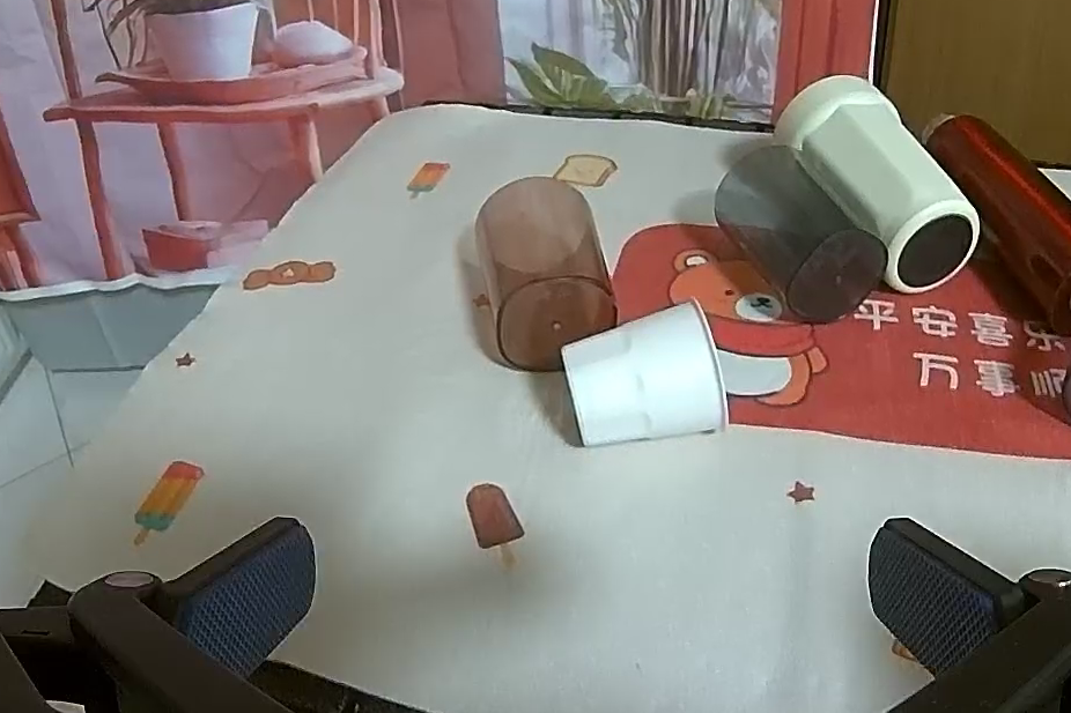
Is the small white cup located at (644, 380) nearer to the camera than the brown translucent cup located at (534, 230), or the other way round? small white cup
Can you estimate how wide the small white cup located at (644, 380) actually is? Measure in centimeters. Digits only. 6.6
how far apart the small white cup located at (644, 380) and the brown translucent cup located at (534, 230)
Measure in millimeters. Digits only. 112
